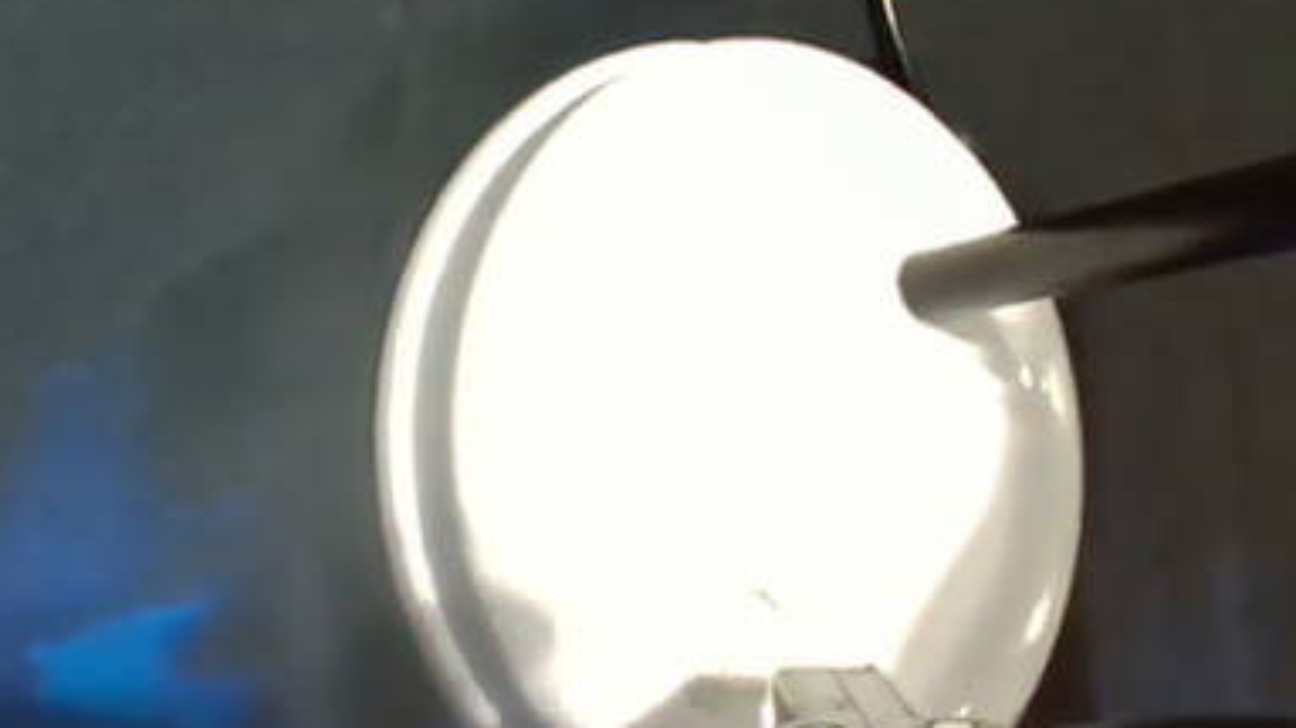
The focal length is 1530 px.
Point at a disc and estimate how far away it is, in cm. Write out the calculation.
Location: (732, 475)
Edge pixels: (691, 46), (750, 690)
Size in pixels = √((750 - 691)² + (690 - 46)²) = 647 px
Physical size ≈ 10.5 cm
Depth = focal length × physical size / size in pixels = 1530 × 10.5 / 647 = 24.8 cm
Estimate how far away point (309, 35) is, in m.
0.236
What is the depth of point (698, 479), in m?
0.241
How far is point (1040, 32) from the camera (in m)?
0.338
